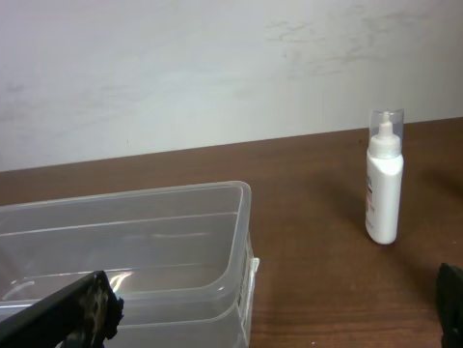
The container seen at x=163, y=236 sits 32.5 cm from the camera.
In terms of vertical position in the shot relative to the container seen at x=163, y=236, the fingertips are further down.
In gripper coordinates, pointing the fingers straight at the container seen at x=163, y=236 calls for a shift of 10.2 cm left and 12.4 cm down.
